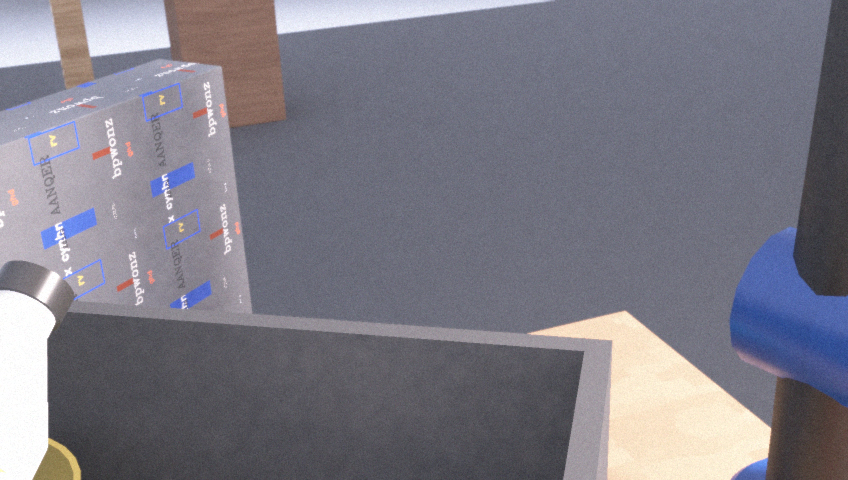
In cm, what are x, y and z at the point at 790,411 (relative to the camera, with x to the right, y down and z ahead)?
(20.7, 9.7, 57.5)

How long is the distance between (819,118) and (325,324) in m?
0.274

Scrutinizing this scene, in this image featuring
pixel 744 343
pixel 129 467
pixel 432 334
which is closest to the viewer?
pixel 432 334

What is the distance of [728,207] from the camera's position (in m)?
2.736

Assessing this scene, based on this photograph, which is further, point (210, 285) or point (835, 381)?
point (210, 285)

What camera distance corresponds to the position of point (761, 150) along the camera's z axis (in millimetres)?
3136

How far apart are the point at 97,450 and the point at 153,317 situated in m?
0.091

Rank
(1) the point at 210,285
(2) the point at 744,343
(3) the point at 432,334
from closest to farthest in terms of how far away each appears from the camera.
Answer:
(3) the point at 432,334 → (2) the point at 744,343 → (1) the point at 210,285

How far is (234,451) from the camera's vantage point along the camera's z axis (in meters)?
0.500

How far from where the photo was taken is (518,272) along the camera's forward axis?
2.427 m

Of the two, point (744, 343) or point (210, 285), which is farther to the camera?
point (210, 285)

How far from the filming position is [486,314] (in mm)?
2241

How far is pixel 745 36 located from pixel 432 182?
2.170 m

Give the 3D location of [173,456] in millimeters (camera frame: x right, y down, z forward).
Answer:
(-125, 108, 510)

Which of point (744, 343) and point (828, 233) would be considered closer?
point (828, 233)

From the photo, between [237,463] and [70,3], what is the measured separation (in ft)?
10.127

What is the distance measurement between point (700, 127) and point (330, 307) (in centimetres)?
163.4

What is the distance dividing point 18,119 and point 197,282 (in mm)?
162

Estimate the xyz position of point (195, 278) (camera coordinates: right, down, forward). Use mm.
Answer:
(-151, 25, 671)

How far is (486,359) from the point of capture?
446 mm

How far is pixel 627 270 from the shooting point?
2.412 m

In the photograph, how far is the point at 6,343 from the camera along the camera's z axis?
36.9 cm

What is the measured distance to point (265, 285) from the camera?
2420 millimetres
